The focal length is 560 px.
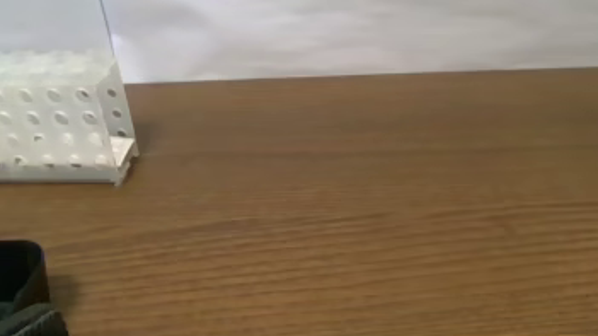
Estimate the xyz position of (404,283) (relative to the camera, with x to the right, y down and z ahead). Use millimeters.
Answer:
(67, 73, 346)

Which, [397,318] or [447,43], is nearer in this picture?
[397,318]

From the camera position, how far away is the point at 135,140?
0.525 m

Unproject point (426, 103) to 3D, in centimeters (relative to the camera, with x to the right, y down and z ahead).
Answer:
(13.0, -6.5, 55.5)

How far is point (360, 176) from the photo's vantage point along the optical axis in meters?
0.452

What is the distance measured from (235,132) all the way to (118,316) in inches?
8.97

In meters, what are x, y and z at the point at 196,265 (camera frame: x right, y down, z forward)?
(-0.067, 0.064, 0.373)

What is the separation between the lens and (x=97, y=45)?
612 millimetres

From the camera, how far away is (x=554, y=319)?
1.024ft

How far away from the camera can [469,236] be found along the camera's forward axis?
38.0cm

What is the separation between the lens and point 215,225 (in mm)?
409

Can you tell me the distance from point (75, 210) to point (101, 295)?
0.337ft

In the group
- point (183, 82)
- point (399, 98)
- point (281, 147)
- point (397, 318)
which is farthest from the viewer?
point (183, 82)

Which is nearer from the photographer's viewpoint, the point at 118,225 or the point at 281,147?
the point at 118,225

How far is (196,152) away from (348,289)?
0.214 meters

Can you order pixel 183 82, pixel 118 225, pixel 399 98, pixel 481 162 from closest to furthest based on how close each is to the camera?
1. pixel 118 225
2. pixel 481 162
3. pixel 399 98
4. pixel 183 82

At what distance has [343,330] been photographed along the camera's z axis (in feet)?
1.043

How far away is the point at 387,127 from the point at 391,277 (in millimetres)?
200

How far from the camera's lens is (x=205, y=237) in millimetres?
397

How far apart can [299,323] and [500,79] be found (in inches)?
15.48

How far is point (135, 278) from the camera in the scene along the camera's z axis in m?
0.365

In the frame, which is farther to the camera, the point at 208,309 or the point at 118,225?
the point at 118,225

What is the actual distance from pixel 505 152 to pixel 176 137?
11.68 inches
